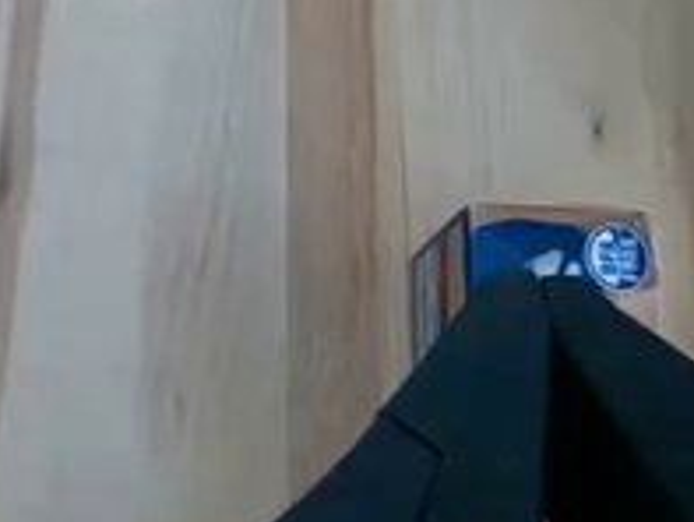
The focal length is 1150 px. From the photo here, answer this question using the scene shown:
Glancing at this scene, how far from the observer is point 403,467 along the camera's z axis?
0.229 feet

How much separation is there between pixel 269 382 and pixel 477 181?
9.7cm

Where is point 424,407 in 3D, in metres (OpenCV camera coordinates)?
(0.005, 0.010, 0.078)

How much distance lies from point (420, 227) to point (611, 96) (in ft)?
0.296

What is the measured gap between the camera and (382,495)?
2.62 inches

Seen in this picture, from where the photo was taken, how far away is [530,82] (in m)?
0.397

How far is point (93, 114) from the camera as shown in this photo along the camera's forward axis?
1.175ft

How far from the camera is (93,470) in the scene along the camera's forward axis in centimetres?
33.2

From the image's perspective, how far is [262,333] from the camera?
1.159 ft

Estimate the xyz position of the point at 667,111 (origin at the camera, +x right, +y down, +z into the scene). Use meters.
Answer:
(0.118, -0.055, 0.408)

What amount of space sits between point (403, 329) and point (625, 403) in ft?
0.939

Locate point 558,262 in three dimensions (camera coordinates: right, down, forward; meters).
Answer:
(0.059, 0.000, 0.316)

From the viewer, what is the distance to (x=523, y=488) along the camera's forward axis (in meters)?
0.067

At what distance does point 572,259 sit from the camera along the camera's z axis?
0.317 m

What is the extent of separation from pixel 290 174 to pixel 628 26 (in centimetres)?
14.3

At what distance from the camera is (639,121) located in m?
0.404
